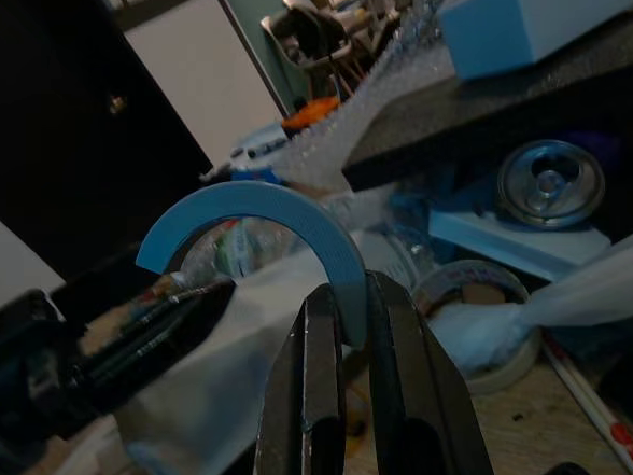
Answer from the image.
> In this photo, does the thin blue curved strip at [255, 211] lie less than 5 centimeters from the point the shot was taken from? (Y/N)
N
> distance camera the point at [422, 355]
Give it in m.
0.077 meters
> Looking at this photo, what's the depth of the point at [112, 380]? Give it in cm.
20.4 centimeters
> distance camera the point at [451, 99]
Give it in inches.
10.5 inches
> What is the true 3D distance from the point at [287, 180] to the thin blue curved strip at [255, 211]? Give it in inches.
12.6 inches
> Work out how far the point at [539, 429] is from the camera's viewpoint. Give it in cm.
22.2 centimeters
